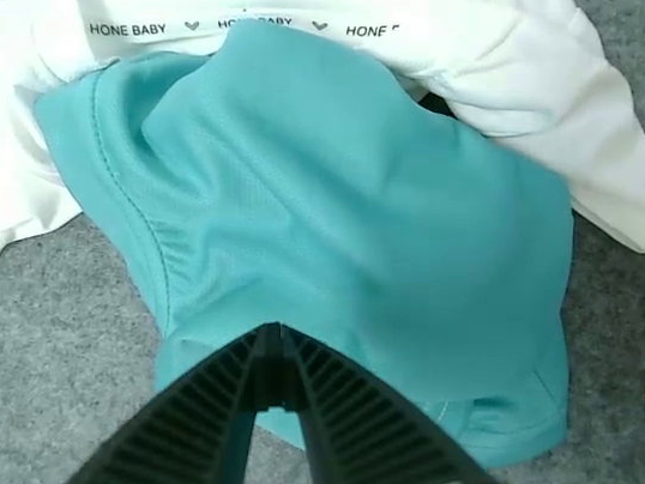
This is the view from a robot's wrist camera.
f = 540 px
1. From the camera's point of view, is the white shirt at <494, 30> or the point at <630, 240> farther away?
the point at <630, 240>
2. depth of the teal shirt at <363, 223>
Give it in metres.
0.165 m
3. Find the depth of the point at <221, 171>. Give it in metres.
0.168 m
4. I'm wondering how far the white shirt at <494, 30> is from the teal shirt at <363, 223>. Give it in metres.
0.075 m
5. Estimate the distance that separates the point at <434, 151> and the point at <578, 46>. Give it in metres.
0.059 m
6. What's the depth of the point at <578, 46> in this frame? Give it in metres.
0.184 m
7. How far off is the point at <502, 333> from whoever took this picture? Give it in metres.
0.186 m
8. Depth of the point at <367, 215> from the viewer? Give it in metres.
0.167 m
